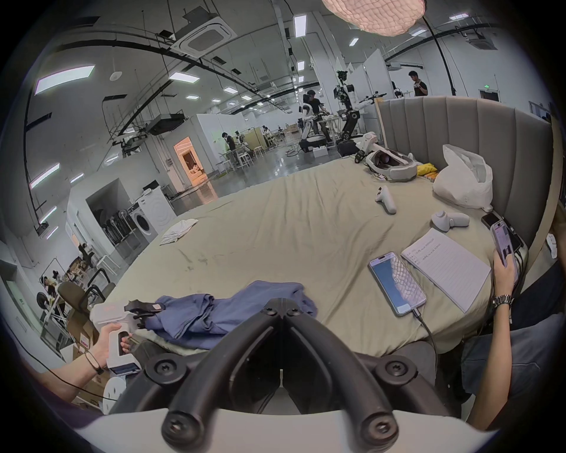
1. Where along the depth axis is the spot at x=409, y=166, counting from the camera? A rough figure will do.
54cm.
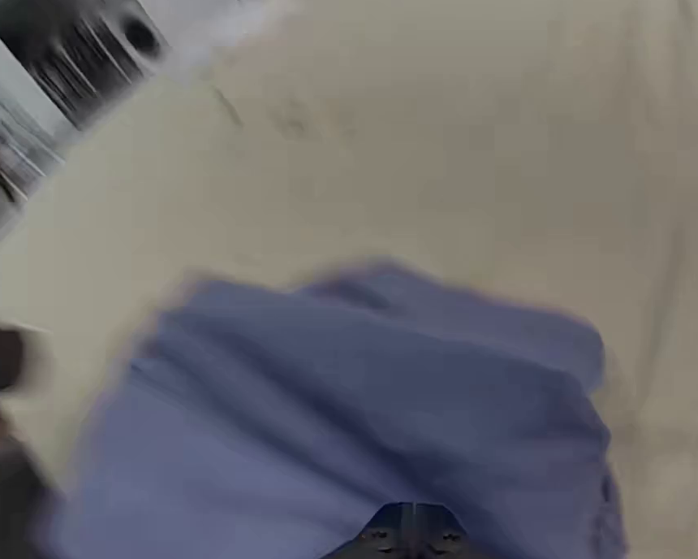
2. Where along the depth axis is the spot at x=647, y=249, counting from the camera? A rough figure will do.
17cm.
